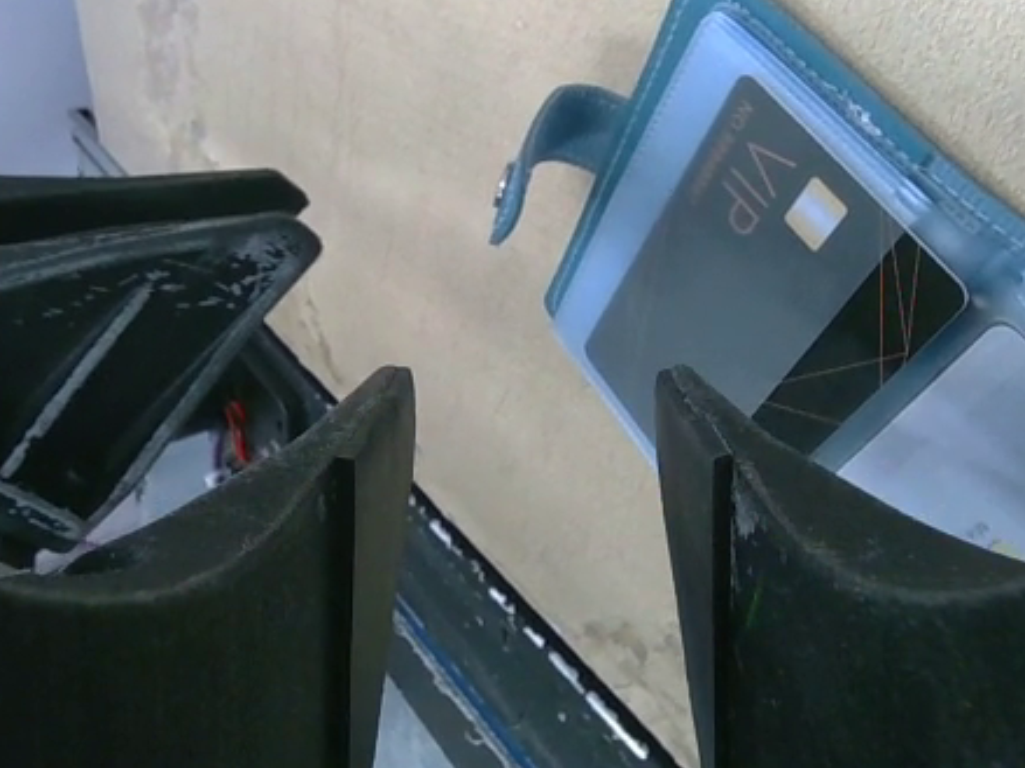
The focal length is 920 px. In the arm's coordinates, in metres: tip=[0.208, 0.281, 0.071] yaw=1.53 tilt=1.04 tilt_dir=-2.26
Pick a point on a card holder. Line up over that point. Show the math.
Card holder: at (776, 239)
Going straight down, the gripper lands at: (738, 317)
Offset right in the image ≈ 0.008 m
Offset up in the image ≈ 0.018 m
Image right, in the arm's axes = (cos(yaw), sin(yaw)) = (cos(1.53), sin(1.53)) = (0.041, 0.999)
Image up, in the arm's axes = (-sin(yaw), cos(yaw)) = (-0.999, 0.041)
Move = offset right × image right + offset up × image up = 0.008 × (0.041, 0.999) + 0.018 × (-0.999, 0.041) = (-0.018, 0.009) m
Target = tip + move = (0.208, 0.281) + (-0.018, 0.009) = (0.190, 0.290) m
Distance to move = √((-0.018)² + 0.009²) = 0.02012 m
Already lined up (within 0.02 m)? 0.02012 ≥ 0.02, so no
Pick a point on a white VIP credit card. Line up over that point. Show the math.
White VIP credit card: at (995, 458)
Going straight down, the gripper lands at: (738, 317)
Offset right in the image ≈ 0.052 m
Offset up in the image ≈ -0.007 m
Image right, in the arm's axes = (cos(yaw), sin(yaw)) = (cos(1.53), sin(1.53)) = (0.041, 0.999)
Image up, in the arm's axes = (-sin(yaw), cos(yaw)) = (-0.999, 0.041)
Move = offset right × image right + offset up × image up = 0.052 × (0.041, 0.999) + (-0.007) × (-0.999, 0.041) = (0.009, 0.052) m
Target = tip + move = (0.208, 0.281) + (0.009, 0.052) = (0.217, 0.333) m
Distance to move = √(0.009² + 0.052²) = 0.053 m
Already lined up (within 0.02 m)? 0.053 ≥ 0.02, so no
